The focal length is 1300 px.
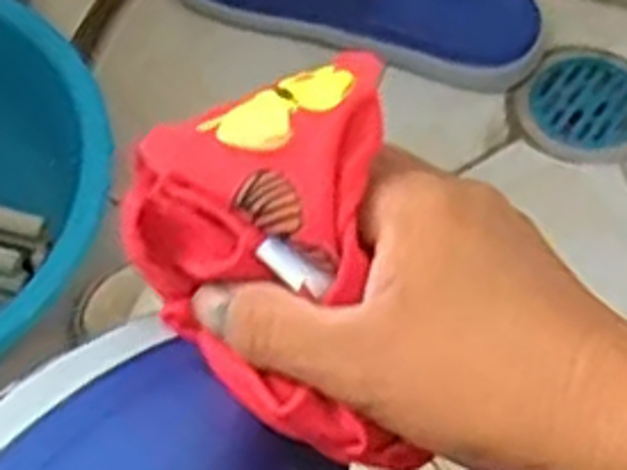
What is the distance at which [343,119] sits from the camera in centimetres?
32.4

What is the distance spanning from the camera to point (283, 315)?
324 millimetres

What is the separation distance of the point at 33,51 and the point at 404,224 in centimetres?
64.1

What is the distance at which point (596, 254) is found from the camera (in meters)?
0.940

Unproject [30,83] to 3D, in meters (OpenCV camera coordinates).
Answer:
(-0.198, -0.106, 0.922)

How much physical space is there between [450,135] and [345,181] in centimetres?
66.8

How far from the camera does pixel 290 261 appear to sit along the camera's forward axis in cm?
32.7

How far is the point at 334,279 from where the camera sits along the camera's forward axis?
12.78 inches

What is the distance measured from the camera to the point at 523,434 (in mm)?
298

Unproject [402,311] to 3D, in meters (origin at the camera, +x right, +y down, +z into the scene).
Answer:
(0.021, 0.018, 0.310)

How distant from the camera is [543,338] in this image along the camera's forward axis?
11.83 inches

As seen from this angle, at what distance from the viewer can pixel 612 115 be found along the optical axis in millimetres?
1018

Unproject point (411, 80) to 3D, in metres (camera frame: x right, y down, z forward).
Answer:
(0.075, -0.118, 0.993)

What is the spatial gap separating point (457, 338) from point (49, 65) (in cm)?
65.3

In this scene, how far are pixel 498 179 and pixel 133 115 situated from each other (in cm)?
29.1

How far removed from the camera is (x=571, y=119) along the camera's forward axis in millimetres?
998
